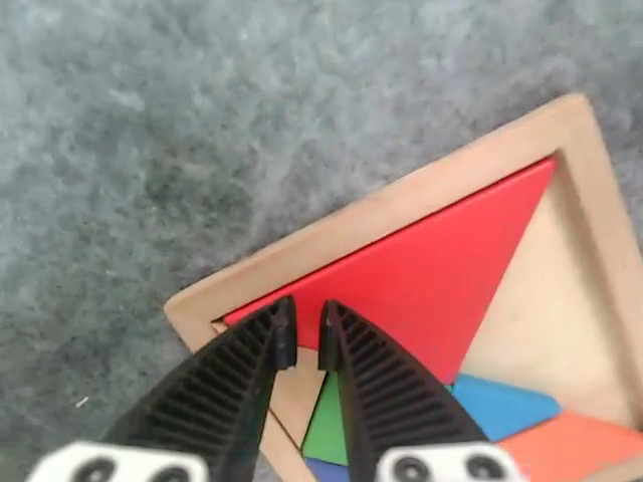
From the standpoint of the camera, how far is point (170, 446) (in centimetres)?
7.9

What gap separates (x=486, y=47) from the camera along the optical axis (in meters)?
0.114

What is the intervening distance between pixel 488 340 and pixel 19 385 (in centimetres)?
14.4

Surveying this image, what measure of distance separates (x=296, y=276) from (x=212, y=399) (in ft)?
0.142

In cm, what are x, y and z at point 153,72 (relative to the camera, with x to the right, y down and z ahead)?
(-4.5, -4.2, 11.4)

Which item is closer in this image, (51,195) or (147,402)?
(147,402)

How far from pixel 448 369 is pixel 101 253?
0.104 m

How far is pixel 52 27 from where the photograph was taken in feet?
0.365

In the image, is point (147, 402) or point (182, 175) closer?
point (147, 402)

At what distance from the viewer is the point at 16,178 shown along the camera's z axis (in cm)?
12.1

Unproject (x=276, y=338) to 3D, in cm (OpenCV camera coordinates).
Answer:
(-1.3, 2.4, 11.2)

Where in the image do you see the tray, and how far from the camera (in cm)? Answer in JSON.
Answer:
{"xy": [401, 196], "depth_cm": 11.9}

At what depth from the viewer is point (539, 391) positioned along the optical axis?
0.142m

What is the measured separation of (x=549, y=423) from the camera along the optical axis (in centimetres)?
14.1

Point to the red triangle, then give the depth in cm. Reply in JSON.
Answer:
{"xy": [411, 275], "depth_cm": 12.4}

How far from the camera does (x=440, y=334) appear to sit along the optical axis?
12.9 centimetres

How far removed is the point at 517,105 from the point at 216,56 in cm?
7.8

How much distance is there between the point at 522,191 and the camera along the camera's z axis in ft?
0.383
